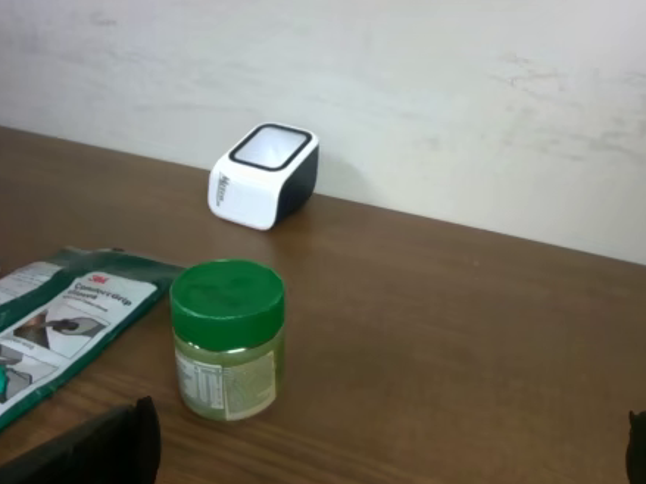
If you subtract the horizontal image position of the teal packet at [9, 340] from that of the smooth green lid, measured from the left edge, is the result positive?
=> yes
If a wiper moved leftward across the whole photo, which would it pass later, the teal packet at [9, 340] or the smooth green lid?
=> the teal packet
